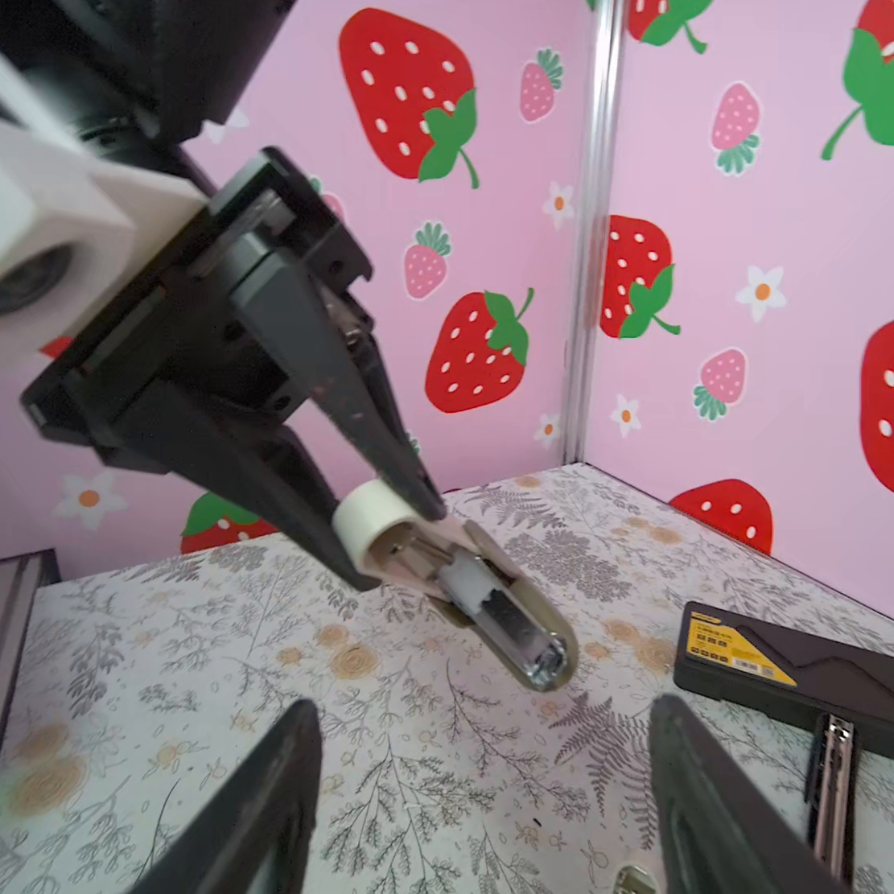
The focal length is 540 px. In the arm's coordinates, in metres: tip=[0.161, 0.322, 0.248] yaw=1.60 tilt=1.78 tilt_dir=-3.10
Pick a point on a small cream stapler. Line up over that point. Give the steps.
Small cream stapler: at (500, 612)
Where the gripper would land: below the image
Error right in the image ≈ 0.009 m
Error up in the image ≈ 0.090 m
Image right, in the arm's axes = (cos(yaw), sin(yaw)) = (cos(1.60), sin(1.60)) = (-0.029, 1.000)
Image up, in the arm's axes = (-sin(yaw), cos(yaw)) = (-1.000, -0.029)
Move = error right * image right + error up * image up = 0.009 * (-0.029, 1.000) + 0.090 * (-1.000, -0.029) = (-0.090, 0.006) m
Target = tip + move = (0.161, 0.322) + (-0.090, 0.006) = (0.071, 0.328) m
Distance to move = sqrt((-0.090)^2 + 0.006^2) = 0.090 m
Lined up before moving (within 0.02 m)? 0.090 >= 0.02, so no
